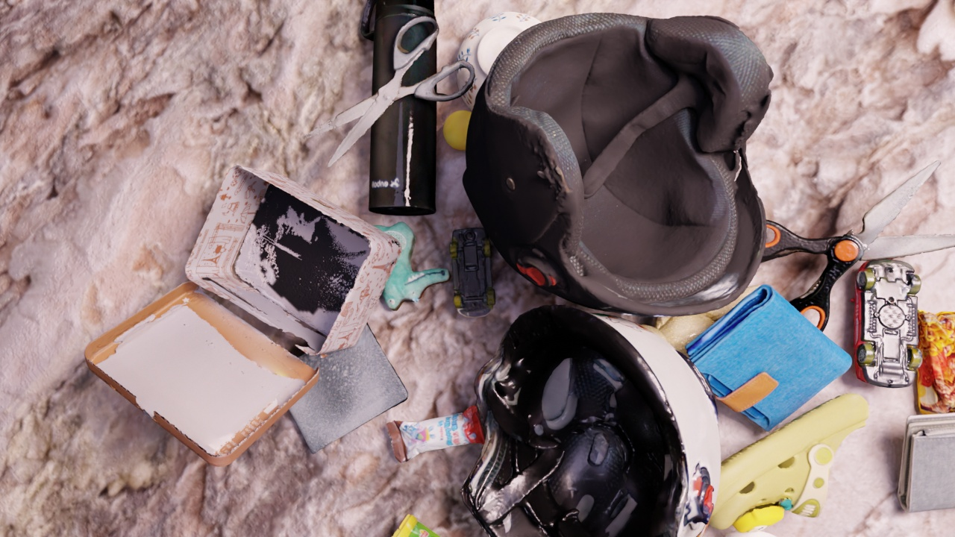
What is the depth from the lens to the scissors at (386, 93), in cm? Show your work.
Edge pixels: (329, 166), (460, 60)
Actual span across the line of sight ≈ 16.2 cm
Span in pixels = sqrt((460 - 329)^2 + (166 - 60)^2) = 169 px
Focal length ≈ 680 px
Depth = focal length * actual span / span in pixels = 680 * 16.2 / 169 = 65.2 cm
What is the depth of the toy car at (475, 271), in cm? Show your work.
Edge pixels: (469, 227), (475, 316)
Actual span across the line of sight ≈ 9.0 cm
Span in pixels = sqrt((475 - 469)^2 + (316 - 227)^2) = 89 px
Depth = focal length * actual span / span in pixels = 680 * 9.0 / 89 = 68.8 cm
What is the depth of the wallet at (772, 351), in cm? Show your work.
Edge pixels: (719, 396), (811, 322)
Actual span across the line of sight ≈ 10.7 cm
Span in pixels = sqrt((811 - 719)^2 + (396 - 322)^2) = 118 px
Depth = focal length * actual span / span in pixels = 680 * 10.7 / 118 = 61.7 cm
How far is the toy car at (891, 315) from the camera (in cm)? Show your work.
Edge pixels: (886, 259), (887, 387)
Actual span across the line of sight ≈ 12.0 cm
Span in pixels = sqrt((887 - 886)^2 + (387 - 259)^2) = 128 px
Depth = focal length * actual span / span in pixels = 680 * 12.0 / 128 = 63.8 cm
